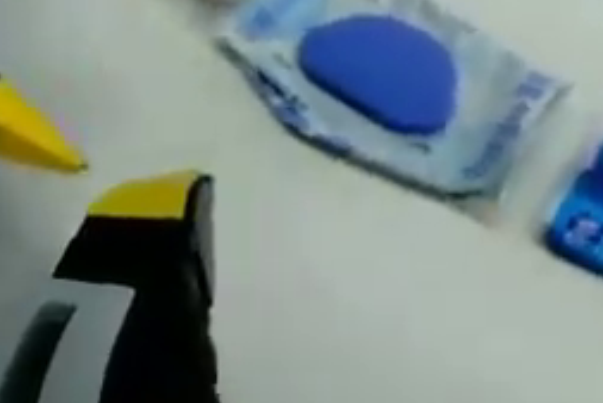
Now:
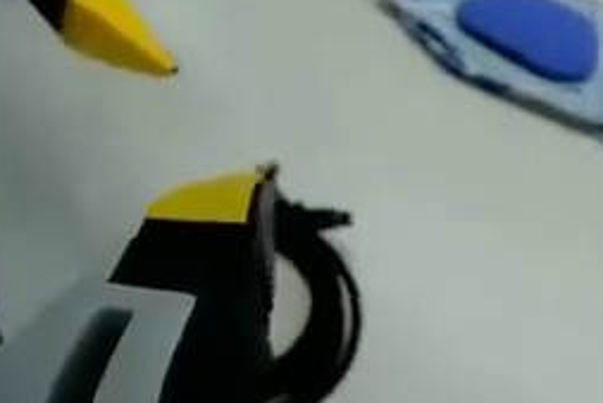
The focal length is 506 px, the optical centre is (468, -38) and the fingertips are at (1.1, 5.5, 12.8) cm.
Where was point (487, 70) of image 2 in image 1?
[328, 128]
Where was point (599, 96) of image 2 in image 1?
[452, 155]
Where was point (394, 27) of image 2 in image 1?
[233, 73]
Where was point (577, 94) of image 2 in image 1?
[427, 154]
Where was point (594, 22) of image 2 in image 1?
[453, 52]
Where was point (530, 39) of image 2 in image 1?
[378, 83]
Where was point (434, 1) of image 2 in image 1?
[274, 40]
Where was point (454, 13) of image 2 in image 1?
[295, 53]
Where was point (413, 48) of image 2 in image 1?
[253, 99]
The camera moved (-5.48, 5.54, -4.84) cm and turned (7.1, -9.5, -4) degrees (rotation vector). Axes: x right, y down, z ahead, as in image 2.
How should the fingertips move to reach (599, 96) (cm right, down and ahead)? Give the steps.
In image 1: (452, 155)
Lens distortion: small
Corrected for the turn = (452, 155) rotated by (-7.1, 9.5, 4) degrees = (521, 234)
Shift in y = 234 − 96 = 138 px
Pixels from centre = 234 − (-38) = 272 px
Depth = (focal length × move down − pixels from centre × move ahead) ÷ shift = (506 × 5.54 − 272 × (-4.84)) ÷ 138 = (2803.24 − (-1316.48)) ÷ 138 = 4119.72 ÷ 138 = 29.9 cm
Right of the camera ≈ 8.1 cm
Down from the camera ≈ 8.3 cm
Offset = (right, down, depth) − fingertips = (8.1, 8.3, 29.9) − (1.1, 5.5, 12.8) = (7.0, 2.8, 17.1) cm
Is that point where the fingertips would close? no
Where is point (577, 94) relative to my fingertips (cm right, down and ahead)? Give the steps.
In image 1: (427, 154)
Lens distortion: small
Corrected for the turn = (427, 154) rotated by (-7.1, 9.5, 4) degrees = (495, 229)
Shift in y = 229 − 94 = 135 px
Pixels from centre = 229 − (-38) = 267 px
Depth = (focal length × move down − pixels from centre × move ahead) ÷ shift = (506 × 5.54 − 267 × (-4.84)) ÷ 135 = (2803.24 − (-1292.28)) ÷ 135 = 4095.52 ÷ 135 = 30.3 cm
Right of the camera ≈ 6.8 cm
Down from the camera ≈ 8.2 cm
Offset = (right, down, depth) − fingertips = (6.8, 8.2, 30.3) − (1.1, 5.5, 12.8) = (5.7, 2.7, 17.5) cm
Is that point where the fingertips would close? no
